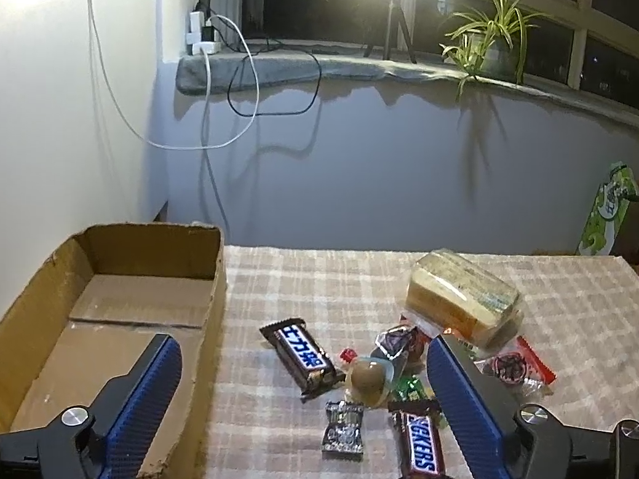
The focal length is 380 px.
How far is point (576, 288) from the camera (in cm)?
39.4
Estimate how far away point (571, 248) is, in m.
0.912
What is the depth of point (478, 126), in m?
0.759
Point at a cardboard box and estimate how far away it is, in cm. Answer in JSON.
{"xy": [112, 288], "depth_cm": 36.1}
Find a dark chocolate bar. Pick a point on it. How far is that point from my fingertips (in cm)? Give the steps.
Where the fingertips would meet: pixel (304, 336), depth ~ 13.1 cm
Dark chocolate bar: pixel (313, 371), depth ~ 27.3 cm
Forward = object depth - fingertip depth = 27.3 - 13.1 = 14.2 cm
Right of the fingertips ~ 0.7 cm
Down from the fingertips ~ 6.5 cm
Distance = sqrt(forward**2 + right**2 + down**2) = sqrt(14.2**2 + 0.7**2 + 6.5**2) = 15.6 cm
